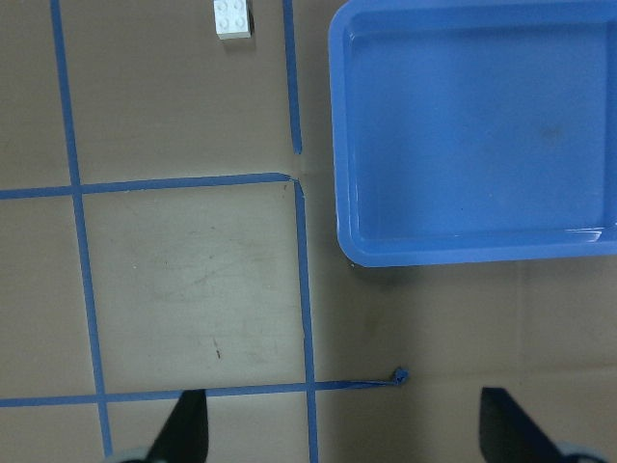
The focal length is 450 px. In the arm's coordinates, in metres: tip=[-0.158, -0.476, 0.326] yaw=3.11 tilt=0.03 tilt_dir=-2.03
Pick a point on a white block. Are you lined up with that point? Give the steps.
White block: pixel (236, 28)
Going straight down, the gripper lands at: (320, 260)
Error right in the picture ≈ -0.080 m
Error up in the picture ≈ 0.239 m
Picture right, in the arm's axes = (cos(yaw), sin(yaw)) = (cos(3.11), sin(3.11)) = (-1.000, 0.032)
Picture up, in the arm's axes = (-sin(yaw), cos(yaw)) = (-0.032, -1.000)
Move = error right * picture right + error up * picture up = -0.080 * (-1.000, 0.032) + 0.239 * (-0.032, -1.000) = (0.072, -0.242) m
Target = tip + move = (-0.158, -0.476) + (0.072, -0.242) = (-0.086, -0.718) m
Length of the move = sqrt(0.072^2 + (-0.242)^2) = 0.252 m
Lined up (within 0.02 m)? 0.252 >= 0.02, so no
